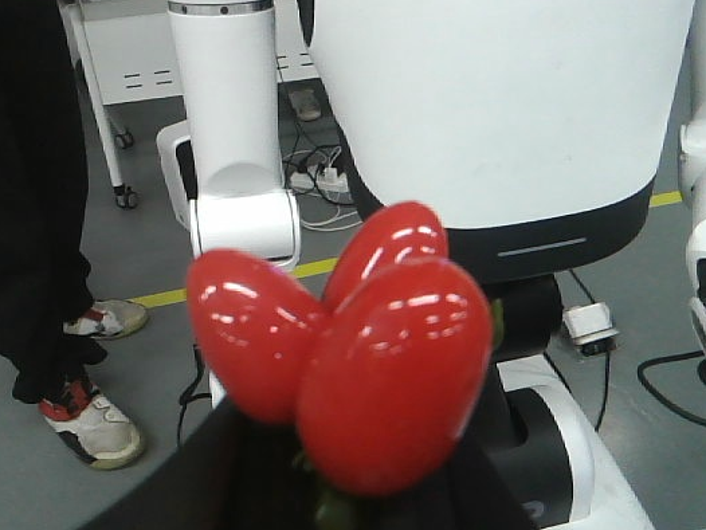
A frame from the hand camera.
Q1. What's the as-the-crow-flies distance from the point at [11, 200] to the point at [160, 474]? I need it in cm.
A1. 124.4 cm

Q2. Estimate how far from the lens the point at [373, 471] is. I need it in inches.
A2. 3.3 in

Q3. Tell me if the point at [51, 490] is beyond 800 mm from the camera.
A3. yes

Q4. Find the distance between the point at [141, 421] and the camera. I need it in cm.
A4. 155.4 cm

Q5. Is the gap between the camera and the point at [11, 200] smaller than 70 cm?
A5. no

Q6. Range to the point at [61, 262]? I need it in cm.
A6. 145.1 cm

